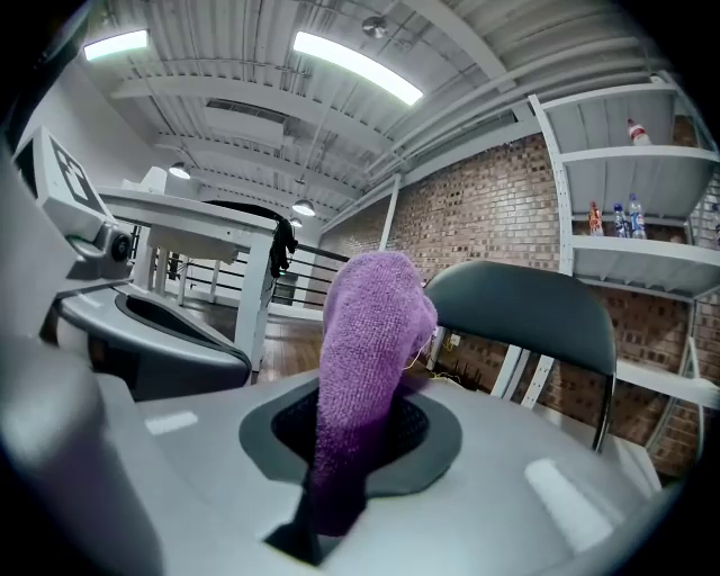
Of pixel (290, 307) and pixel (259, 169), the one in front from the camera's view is pixel (290, 307).
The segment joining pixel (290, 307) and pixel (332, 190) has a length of 3.0 metres.
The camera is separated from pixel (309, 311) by 2.4 metres.
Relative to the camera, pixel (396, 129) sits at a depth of 1.9 metres.
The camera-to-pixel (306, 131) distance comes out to 2.2 metres.
